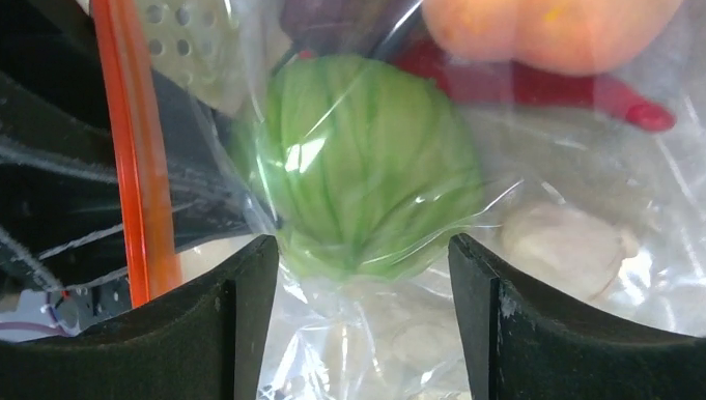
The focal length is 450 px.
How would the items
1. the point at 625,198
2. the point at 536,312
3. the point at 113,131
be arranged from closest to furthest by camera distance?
the point at 536,312, the point at 113,131, the point at 625,198

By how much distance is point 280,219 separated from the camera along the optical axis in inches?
6.21

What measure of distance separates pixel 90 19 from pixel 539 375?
15.8 centimetres

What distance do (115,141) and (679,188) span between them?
19.2cm

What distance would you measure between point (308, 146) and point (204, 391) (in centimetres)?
8.3

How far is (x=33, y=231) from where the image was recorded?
13.7 centimetres

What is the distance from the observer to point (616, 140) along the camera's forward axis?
170mm

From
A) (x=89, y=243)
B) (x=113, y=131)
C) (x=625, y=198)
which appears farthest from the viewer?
(x=625, y=198)

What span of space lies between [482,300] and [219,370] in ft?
0.194

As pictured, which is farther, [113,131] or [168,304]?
[113,131]

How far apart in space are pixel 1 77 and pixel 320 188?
87mm

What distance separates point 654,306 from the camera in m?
0.177

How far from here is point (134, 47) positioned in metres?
0.138

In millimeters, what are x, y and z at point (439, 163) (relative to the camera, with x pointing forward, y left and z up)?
(150, -29, 12)

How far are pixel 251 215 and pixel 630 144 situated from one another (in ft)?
0.479

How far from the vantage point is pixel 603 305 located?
187 millimetres

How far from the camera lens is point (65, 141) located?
0.118m

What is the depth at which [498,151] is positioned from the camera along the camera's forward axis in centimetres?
19.2

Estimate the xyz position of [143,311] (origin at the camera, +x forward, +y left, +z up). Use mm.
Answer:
(85, 39, -21)

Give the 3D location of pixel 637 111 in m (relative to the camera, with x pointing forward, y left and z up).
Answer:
(0.162, -0.106, 0.033)

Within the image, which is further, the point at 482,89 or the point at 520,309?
the point at 482,89

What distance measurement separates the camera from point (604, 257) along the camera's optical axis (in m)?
0.176

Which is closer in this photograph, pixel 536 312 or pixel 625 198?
pixel 536 312
